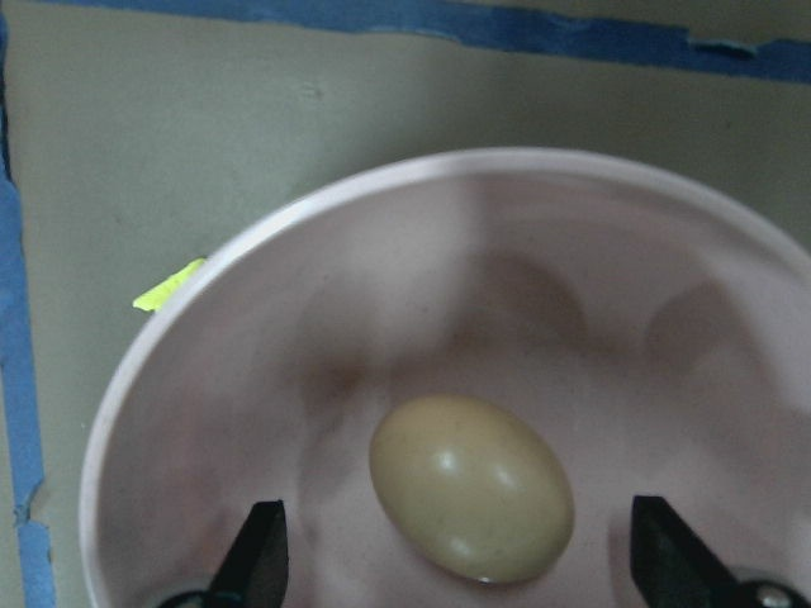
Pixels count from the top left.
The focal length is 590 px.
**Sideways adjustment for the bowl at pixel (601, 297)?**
right: 3.6 centimetres

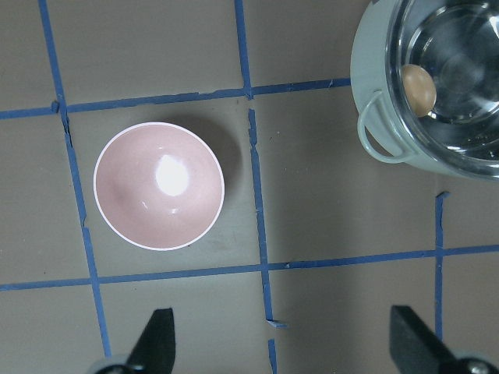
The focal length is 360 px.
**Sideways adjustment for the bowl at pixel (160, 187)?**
left: 13.5 centimetres

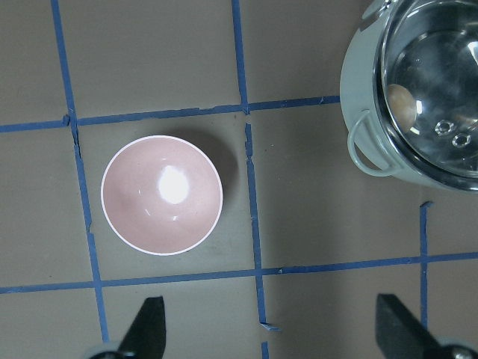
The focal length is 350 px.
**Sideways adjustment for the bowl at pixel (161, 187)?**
left: 12.6 centimetres

